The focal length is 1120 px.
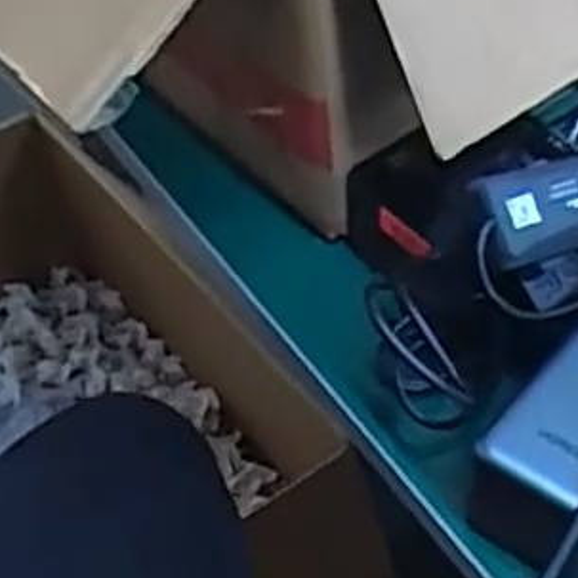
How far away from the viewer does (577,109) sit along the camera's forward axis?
19.69 inches

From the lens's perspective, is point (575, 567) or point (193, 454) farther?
point (193, 454)

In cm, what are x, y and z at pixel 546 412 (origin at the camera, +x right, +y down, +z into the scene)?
(8.8, 4.2, 37.4)

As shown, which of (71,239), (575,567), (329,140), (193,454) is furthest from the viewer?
(71,239)

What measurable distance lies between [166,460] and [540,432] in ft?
0.885

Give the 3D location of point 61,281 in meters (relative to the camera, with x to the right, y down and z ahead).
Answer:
(-0.240, -0.005, 1.246)

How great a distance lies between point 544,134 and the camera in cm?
49.3

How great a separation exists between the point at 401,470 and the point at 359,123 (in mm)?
141

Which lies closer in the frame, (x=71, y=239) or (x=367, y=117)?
(x=367, y=117)

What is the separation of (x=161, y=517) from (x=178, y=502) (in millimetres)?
13

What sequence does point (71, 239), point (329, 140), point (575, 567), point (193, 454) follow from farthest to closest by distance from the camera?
point (71, 239) → point (193, 454) → point (329, 140) → point (575, 567)

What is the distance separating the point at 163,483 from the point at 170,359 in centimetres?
58.2

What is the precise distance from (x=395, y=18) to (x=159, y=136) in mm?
186

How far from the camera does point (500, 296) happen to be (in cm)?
39.5

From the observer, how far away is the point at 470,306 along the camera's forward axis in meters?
0.438

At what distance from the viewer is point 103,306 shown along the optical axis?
1215 mm

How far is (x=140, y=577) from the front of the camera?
60.1 centimetres

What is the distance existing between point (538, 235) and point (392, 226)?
82 mm

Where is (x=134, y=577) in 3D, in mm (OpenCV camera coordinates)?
(-83, 155, 602)

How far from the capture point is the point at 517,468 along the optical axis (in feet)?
1.198

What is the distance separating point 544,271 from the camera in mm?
420

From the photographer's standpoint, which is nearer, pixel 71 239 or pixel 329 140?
pixel 329 140

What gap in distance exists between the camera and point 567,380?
0.381 m
